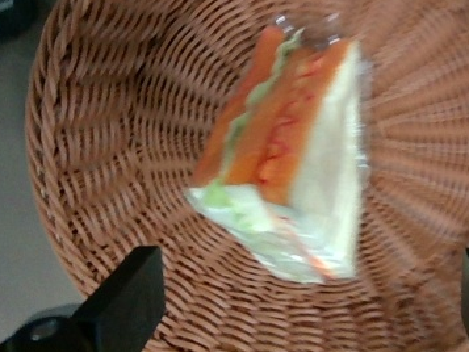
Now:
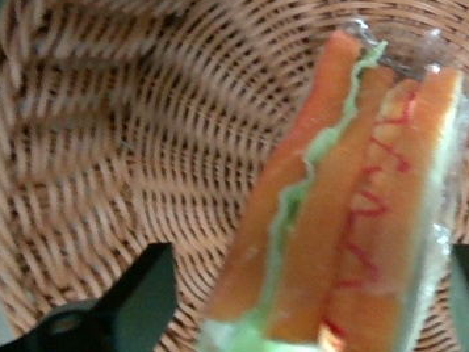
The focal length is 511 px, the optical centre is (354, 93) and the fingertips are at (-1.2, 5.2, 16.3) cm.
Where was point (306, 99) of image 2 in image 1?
[248, 71]
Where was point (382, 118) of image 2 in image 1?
[299, 75]
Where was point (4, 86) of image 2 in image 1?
[46, 98]
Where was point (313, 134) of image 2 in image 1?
[251, 88]
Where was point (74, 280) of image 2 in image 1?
[110, 240]
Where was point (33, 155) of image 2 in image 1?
[70, 148]
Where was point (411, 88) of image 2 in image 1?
[319, 54]
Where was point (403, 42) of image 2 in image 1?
[316, 28]
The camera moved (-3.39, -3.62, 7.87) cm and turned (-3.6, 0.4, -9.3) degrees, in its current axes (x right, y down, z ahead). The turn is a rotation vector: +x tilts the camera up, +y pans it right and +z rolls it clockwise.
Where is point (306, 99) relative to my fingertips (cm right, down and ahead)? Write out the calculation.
Match in image 1: (248, 71)
Lens distortion: small
With the camera's turn undone = (248, 71) rotated by (3.6, -0.4, 9.3) degrees = (251, 21)
Parallax in y = 21 - 99 = -78 px
Pixels from centre = 21 - 93 = -72 px
Depth = (focal length * move down - pixels from centre * move ahead) / parallax = (511 * (-3.62) - (-72) * 7.87) / (-78) = (-1849.82 - (-566.64)) / (-78) = -1283.18 / (-78) = 16.5 cm
Right of the camera = (x - centre x) * depth / focal length = (306 - 354) * 16.5 / 511 = -1.5 cm
Down from the camera = (y - centre y) * depth / focal length = (99 - 93) * 16.5 / 511 = 0.2 cm
Offset = (right, down, depth) - fingertips = (-1.5, 0.2, 16.5) - (-1.2, 5.2, 16.3) = (-0.3, -5.0, 0.2) cm
Is that point where the fingertips would close? no
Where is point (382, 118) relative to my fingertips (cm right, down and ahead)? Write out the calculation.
Match in image 1: (299, 75)
Lens distortion: small
With the camera's turn undone = (299, 75) rotated by (3.6, -0.4, 9.3) degrees = (301, 34)
Parallax in y = 34 - 118 = -84 px
Pixels from centre = 34 - 93 = -59 px
Depth = (focal length * move down - pixels from centre * move ahead) / parallax = (511 * (-3.62) - (-59) * 7.87) / (-84) = (-1849.82 - (-464.33)) / (-84) = -1385.49 / (-84) = 16.5 cm
Right of the camera = (x - centre x) * depth / focal length = (382 - 354) * 16.5 / 511 = 0.9 cm
Down from the camera = (y - centre y) * depth / focal length = (118 - 93) * 16.5 / 511 = 0.8 cm
Offset = (right, down, depth) - fingertips = (0.9, 0.8, 16.5) - (-1.2, 5.2, 16.3) = (2.1, -4.4, 0.2) cm
Is that point where the fingertips would close? no
